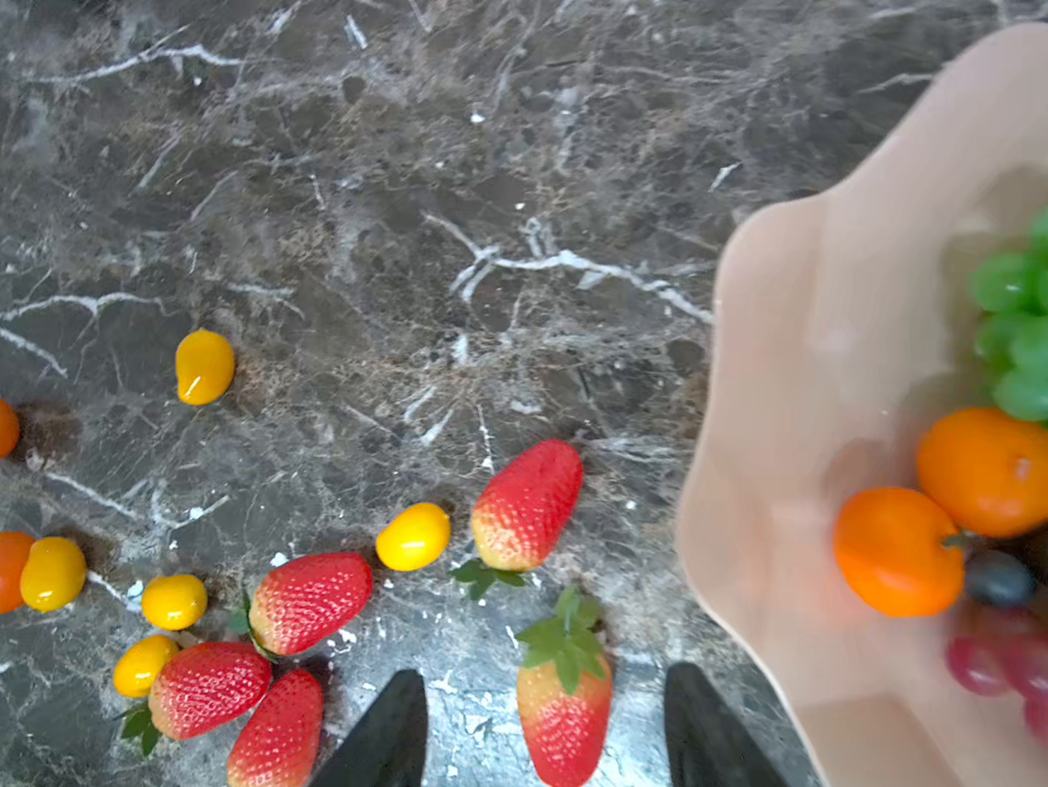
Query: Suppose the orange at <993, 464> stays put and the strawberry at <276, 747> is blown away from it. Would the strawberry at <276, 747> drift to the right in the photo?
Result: no
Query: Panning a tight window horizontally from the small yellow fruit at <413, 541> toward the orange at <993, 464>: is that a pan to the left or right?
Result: right
